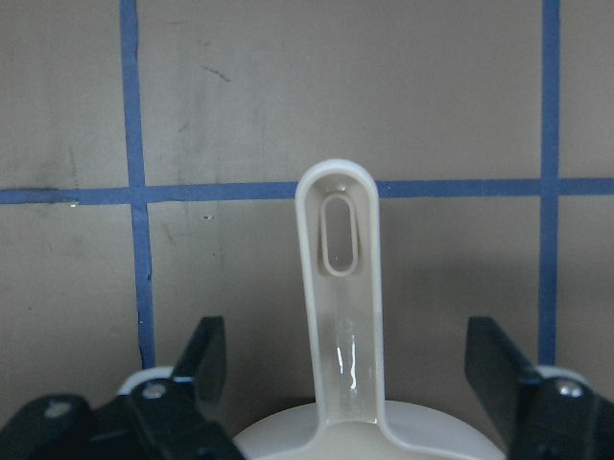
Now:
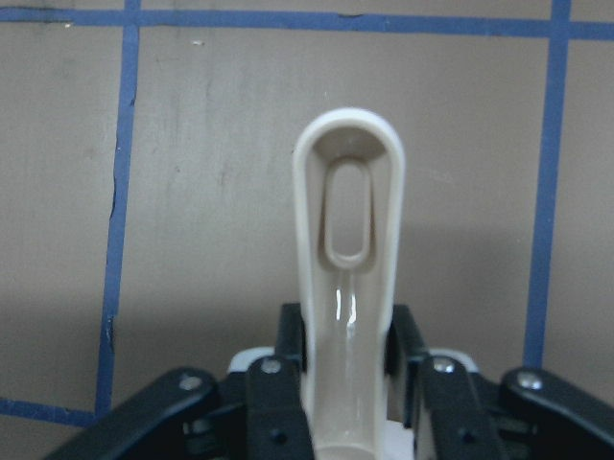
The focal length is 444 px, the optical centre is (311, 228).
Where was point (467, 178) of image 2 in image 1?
hidden
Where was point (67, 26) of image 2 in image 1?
[73, 206]
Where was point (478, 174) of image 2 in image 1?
hidden
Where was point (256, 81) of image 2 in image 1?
[269, 252]
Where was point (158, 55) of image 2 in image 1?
[169, 230]
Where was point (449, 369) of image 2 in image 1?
on the gripper
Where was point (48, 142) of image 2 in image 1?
[69, 321]
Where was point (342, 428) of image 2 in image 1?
out of view
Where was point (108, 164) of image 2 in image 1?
[133, 340]
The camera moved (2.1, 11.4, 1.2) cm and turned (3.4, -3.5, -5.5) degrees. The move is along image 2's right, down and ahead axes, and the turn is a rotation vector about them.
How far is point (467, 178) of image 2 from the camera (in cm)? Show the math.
In image 1: hidden, so can't triangulate
Depth ≈ 24.1 cm
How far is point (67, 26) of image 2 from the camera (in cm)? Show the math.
In image 1: (73, 206)
Lens distortion: small
With the camera's turn undone = (73, 206) rotated by (-3.4, 3.5, 5.5) degrees = (109, 212)
Shift in y = 212 − 26 = 186 px
Pixels from centre = 212 − 228 = -16 px
Depth = (focal length × move down − pixels from centre × move ahead) ÷ shift = (444 × 11.4 − (-16) × 1.2) ÷ 186 = (5061.6 − (-19.2)) ÷ 186 = 5080.8 ÷ 186 = 27.3 cm
